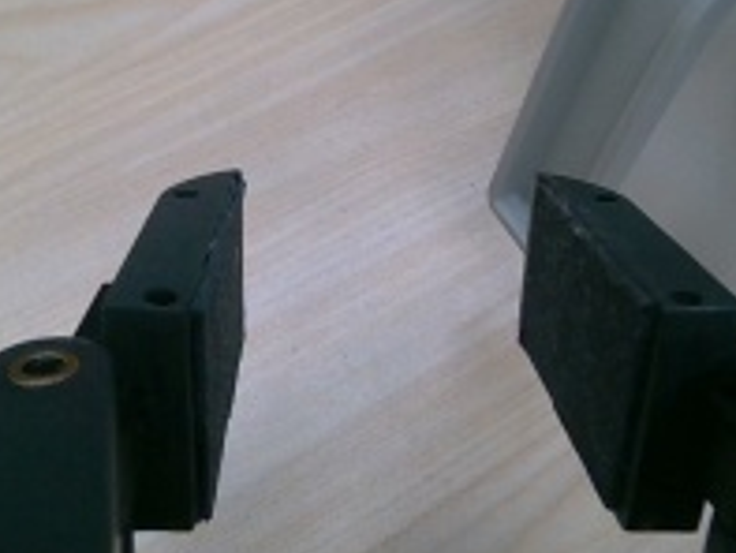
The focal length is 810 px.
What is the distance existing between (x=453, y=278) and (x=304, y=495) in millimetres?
58

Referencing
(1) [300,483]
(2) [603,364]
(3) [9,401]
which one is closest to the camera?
(3) [9,401]

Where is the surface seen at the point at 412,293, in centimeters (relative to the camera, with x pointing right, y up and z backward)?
(0.9, -0.4, -17.7)

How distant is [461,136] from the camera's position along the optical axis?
0.204 m

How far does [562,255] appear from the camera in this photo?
3.99 inches

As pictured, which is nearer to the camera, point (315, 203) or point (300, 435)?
point (300, 435)

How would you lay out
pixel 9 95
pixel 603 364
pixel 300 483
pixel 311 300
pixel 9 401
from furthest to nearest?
1. pixel 9 95
2. pixel 311 300
3. pixel 300 483
4. pixel 603 364
5. pixel 9 401

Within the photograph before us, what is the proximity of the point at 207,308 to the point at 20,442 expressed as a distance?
23 mm

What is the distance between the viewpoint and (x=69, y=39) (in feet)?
0.696

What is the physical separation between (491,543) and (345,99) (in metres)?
0.114

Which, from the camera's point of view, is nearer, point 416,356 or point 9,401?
point 9,401

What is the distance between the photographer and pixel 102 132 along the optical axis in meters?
0.195

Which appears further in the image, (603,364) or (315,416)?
(315,416)

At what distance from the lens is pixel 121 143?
0.194m

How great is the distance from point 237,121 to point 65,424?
14.4 centimetres

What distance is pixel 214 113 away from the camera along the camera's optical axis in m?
0.201

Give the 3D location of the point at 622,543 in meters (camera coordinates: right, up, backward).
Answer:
(0.046, -0.049, -0.151)

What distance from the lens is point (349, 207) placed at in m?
0.189

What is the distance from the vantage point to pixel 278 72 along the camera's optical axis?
21.1 centimetres

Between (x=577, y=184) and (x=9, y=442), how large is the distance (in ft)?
0.251

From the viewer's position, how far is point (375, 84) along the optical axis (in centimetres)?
21.2

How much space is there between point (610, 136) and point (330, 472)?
3.09 inches

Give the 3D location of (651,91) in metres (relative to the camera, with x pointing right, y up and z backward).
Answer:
(0.043, 0.028, -0.123)
